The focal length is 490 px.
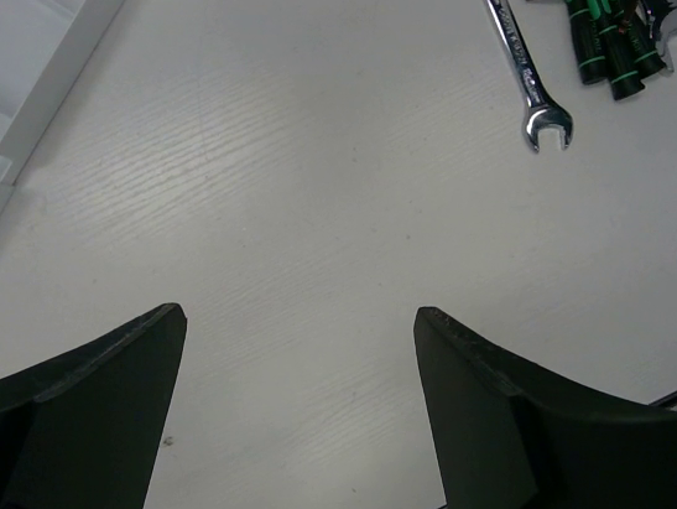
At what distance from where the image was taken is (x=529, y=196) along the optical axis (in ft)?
1.160

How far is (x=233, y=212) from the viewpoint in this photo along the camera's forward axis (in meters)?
0.344

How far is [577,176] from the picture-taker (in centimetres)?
35.5

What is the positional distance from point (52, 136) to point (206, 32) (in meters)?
0.133

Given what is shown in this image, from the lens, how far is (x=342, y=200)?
0.347 meters

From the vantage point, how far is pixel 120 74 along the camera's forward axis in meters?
0.337

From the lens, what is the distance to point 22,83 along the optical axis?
328 mm

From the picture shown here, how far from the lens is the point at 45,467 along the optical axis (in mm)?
73

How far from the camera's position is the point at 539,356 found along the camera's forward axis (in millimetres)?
359

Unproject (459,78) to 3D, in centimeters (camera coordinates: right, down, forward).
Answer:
(8.6, -12.5, 34.8)

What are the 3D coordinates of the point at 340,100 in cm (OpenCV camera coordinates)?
(0.2, -10.9, 34.5)

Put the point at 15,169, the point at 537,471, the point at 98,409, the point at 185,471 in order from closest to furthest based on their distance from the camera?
the point at 537,471 → the point at 98,409 → the point at 15,169 → the point at 185,471

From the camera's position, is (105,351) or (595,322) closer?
(105,351)

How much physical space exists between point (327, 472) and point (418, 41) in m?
0.319

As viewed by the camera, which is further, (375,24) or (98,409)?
(375,24)

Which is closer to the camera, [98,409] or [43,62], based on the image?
[98,409]

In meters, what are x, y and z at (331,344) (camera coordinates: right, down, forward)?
(-0.006, 0.066, 0.351)

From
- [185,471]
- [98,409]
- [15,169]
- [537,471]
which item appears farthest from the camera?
[185,471]

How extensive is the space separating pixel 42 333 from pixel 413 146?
30.1 centimetres

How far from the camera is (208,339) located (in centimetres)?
34.7

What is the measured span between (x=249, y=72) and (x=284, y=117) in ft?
0.131

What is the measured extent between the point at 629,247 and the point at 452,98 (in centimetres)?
16.8

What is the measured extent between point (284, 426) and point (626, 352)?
0.847 feet
